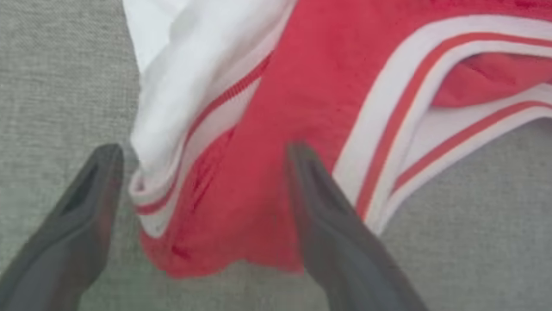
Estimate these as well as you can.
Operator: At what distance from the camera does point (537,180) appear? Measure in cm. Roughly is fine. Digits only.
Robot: 17
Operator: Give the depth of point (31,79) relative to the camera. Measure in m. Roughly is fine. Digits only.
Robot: 0.12
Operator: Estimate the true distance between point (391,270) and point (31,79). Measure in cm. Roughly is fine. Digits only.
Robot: 11
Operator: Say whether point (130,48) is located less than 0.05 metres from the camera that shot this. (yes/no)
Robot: No
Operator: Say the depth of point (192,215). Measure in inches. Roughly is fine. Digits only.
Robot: 5
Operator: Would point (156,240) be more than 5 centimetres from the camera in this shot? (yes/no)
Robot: Yes
